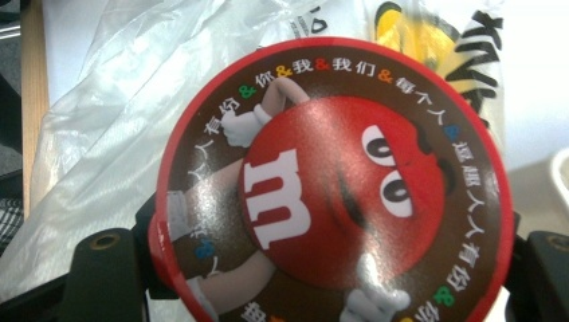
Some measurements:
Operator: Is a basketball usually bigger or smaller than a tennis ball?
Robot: A basketball is usually bigger than a tennis ball.
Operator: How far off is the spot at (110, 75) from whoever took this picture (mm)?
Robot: 168
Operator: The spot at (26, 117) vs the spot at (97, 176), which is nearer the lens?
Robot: spot at (97, 176)
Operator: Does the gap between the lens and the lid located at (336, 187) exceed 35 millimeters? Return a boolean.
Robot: True
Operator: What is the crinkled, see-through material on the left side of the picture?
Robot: It looks like a clear or whitish plastic bag or wrapping.
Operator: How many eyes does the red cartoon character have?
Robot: The red cartoon character has two eyes.
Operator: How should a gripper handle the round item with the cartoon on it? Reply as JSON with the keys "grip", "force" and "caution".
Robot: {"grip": "hold it by opposite sides of its round edge", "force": "gentle but firm", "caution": "keep it level and avoid scratching the printed surface"}
